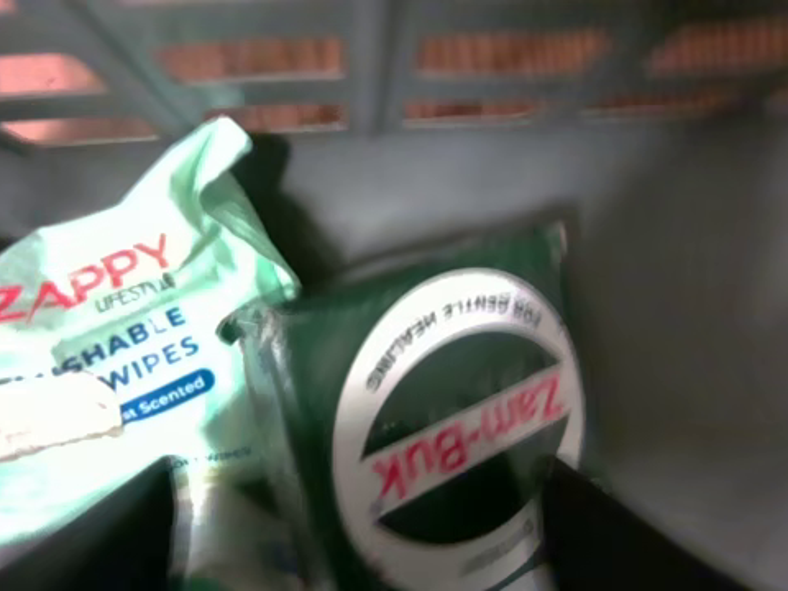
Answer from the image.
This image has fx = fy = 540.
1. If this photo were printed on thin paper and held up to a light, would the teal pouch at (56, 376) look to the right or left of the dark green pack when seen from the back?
right
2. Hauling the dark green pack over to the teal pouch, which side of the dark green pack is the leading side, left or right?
left
